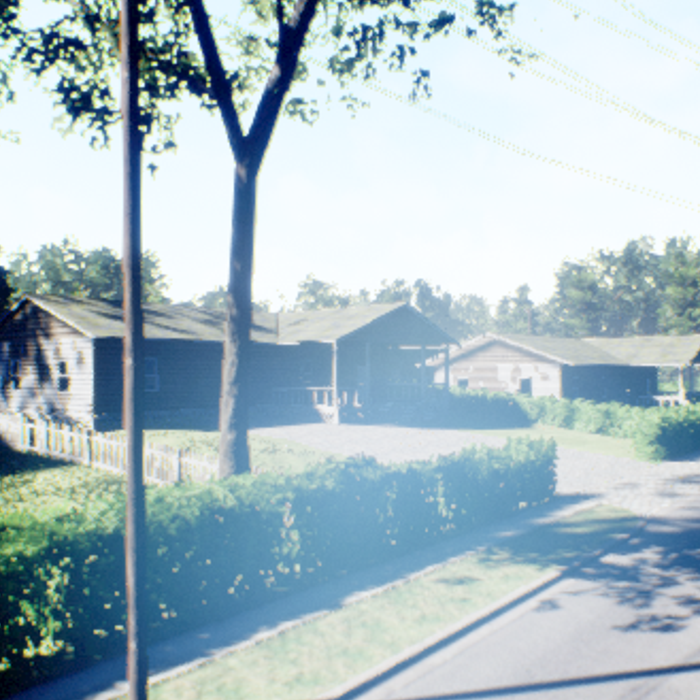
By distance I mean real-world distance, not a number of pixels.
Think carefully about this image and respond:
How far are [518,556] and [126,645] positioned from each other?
7.72 metres

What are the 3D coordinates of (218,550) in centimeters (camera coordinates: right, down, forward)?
(-210, 334, 1137)

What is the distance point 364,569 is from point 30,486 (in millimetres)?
11310

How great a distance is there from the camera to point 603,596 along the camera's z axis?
11491 mm

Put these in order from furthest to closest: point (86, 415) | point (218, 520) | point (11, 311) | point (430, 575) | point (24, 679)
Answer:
1. point (11, 311)
2. point (86, 415)
3. point (430, 575)
4. point (218, 520)
5. point (24, 679)

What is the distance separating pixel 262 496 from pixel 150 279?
63756 millimetres

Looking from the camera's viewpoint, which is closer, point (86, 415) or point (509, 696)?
point (509, 696)

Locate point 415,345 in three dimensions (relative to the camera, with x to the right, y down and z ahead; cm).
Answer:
(442, -10, 4318)

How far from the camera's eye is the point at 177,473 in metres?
19.6

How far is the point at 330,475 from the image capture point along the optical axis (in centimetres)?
1362

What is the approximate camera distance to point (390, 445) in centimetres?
2922

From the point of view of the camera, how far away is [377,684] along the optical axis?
8635mm

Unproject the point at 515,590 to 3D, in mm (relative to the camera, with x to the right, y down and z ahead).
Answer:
(3005, 4335, 11709)

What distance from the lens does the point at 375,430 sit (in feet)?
110

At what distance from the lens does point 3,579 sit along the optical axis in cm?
896

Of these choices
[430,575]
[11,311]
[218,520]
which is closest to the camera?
[218,520]

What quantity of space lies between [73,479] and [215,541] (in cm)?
1161

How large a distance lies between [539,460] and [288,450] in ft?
33.7

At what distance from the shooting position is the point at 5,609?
8835 millimetres

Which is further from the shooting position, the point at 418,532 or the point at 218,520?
the point at 418,532

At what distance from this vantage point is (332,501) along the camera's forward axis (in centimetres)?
1329

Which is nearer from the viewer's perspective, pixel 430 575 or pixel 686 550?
pixel 430 575

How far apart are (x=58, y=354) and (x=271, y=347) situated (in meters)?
10.5
